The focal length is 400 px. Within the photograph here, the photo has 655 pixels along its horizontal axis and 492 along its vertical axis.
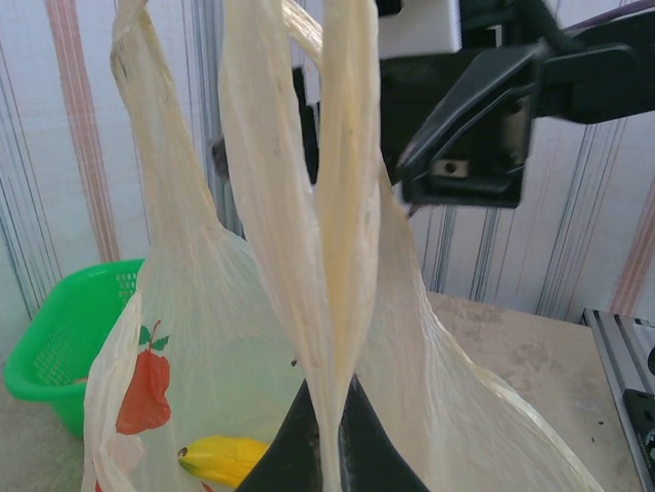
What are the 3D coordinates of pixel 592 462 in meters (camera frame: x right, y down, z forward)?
(0.275, 0.224, 0.404)

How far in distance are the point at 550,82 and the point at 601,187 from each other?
0.495 meters

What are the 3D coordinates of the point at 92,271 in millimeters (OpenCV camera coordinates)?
(-320, 38, 549)

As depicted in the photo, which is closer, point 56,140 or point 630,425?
point 630,425

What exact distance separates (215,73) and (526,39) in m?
0.697

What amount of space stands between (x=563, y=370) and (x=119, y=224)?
711 mm

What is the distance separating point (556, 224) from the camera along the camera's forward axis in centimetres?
65.6

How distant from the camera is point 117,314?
0.568 meters

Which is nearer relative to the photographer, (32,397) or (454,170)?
(454,170)

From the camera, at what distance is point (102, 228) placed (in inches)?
25.28

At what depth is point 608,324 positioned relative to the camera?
63.6 centimetres

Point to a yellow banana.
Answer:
[226,456]

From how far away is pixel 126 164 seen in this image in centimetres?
66.2

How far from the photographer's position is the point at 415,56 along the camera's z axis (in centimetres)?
18.6

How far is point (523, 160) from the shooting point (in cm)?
16.6

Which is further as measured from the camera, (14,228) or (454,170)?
(14,228)

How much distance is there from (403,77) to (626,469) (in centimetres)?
45.7

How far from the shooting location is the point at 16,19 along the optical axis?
483mm
